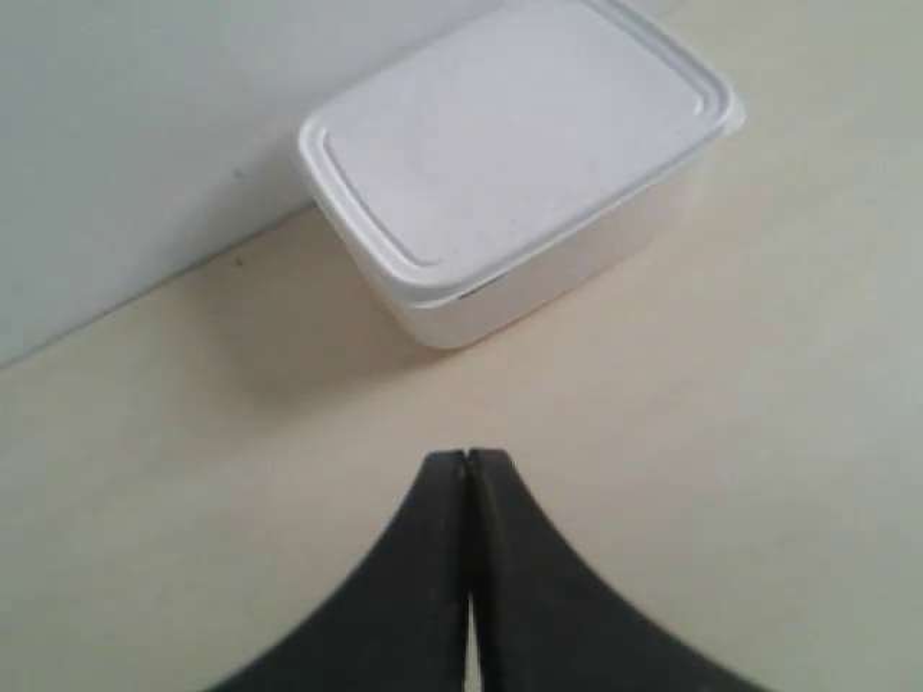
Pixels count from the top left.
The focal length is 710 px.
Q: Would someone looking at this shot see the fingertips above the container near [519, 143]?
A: no
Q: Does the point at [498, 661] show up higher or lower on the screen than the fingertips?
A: lower
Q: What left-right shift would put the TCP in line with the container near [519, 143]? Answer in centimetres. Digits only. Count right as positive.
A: +2.7
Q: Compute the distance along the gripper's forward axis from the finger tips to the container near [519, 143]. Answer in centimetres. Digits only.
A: 23.7
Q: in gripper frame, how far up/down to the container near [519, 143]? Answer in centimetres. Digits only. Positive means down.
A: -3.0
